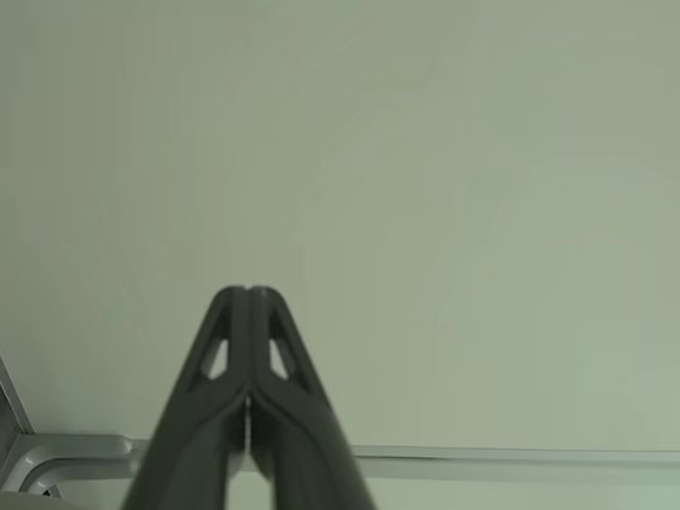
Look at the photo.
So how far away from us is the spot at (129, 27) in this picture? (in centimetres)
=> 51.5 cm
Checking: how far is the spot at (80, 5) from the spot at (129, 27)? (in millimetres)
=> 48 mm
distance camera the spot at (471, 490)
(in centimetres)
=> 92.9 cm
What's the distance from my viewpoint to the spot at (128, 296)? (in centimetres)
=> 69.8 cm
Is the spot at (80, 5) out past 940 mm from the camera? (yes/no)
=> no
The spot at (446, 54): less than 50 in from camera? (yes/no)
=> yes
